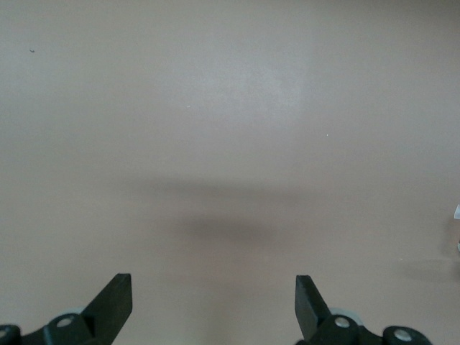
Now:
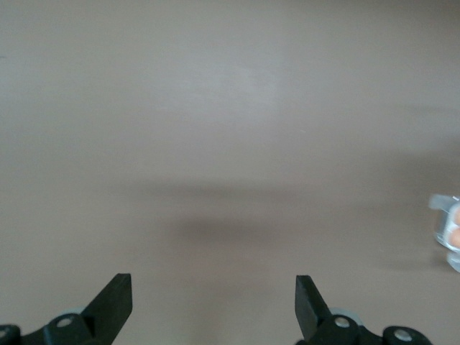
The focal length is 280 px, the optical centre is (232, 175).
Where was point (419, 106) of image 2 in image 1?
[447, 113]
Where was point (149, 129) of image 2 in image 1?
[172, 127]
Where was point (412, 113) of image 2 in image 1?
[440, 120]
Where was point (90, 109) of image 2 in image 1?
[115, 105]
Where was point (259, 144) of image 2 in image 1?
[282, 146]
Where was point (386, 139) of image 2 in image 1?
[411, 146]
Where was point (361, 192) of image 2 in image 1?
[383, 198]
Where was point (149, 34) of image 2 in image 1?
[176, 32]
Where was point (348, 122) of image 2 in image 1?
[374, 127]
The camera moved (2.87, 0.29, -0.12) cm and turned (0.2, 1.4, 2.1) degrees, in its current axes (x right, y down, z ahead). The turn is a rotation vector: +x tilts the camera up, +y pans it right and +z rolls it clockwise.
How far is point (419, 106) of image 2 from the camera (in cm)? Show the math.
In image 1: (447, 113)
Lens distortion: small
With the camera's turn undone = (447, 113) rotated by (-0.2, -1.4, -2.1) degrees = (434, 108)
Disparity in x = 434 - 419 = 15 px
Pixels from centre = 434 - 232 = 202 px
Depth = (focal length * move right - pixels from centre * move ahead) / disparity = (280 * 2.87 - 202 * (-0.12)) / 15 = (803.6 - (-24.24)) / 15 = 827.84 / 15 = 55.2 cm
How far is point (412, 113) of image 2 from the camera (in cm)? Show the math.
In image 1: (440, 120)
Lens distortion: small
With the camera's turn undone = (440, 120) rotated by (-0.2, -1.4, -2.1) degrees = (427, 115)
Disparity in x = 427 - 412 = 15 px
Pixels from centre = 427 - 232 = 195 px
Depth = (focal length * move right - pixels from centre * move ahead) / disparity = (280 * 2.87 - 195 * (-0.12)) / 15 = (803.6 - (-23.4)) / 15 = 827 / 15 = 55.1 cm
